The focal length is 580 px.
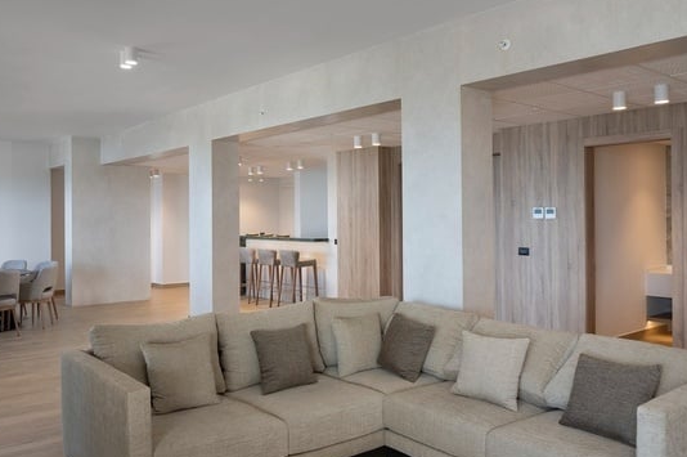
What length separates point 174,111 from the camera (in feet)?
24.2

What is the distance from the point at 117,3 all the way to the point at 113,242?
700 centimetres

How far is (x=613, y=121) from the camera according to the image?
6.47 meters

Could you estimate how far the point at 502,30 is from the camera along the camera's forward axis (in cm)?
392

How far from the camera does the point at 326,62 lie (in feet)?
17.1

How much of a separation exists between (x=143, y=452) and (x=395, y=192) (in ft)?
23.2

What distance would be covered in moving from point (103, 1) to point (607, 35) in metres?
3.08

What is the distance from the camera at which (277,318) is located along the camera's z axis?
3868mm

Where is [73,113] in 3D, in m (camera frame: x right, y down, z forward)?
(-3.55, -1.51, 7.44)

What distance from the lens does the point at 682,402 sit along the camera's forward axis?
8.31 feet

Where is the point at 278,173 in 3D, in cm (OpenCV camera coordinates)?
(-150, -128, 1335)

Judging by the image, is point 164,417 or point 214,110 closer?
point 164,417

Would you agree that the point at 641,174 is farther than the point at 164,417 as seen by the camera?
Yes

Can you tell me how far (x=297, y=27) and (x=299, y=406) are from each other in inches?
105

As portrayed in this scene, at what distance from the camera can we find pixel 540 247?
281 inches

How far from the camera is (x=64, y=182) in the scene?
400 inches

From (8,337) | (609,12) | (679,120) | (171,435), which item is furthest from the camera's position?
(8,337)

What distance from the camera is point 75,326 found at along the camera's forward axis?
788 centimetres

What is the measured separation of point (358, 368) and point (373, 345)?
0.68 ft

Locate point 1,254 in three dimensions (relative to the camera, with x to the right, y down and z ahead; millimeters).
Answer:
(-5986, 453, 9910)

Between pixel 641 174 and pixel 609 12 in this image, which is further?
pixel 641 174

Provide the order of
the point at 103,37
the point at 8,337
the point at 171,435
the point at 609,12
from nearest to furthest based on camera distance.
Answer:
1. the point at 171,435
2. the point at 609,12
3. the point at 103,37
4. the point at 8,337

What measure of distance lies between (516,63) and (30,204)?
933 cm
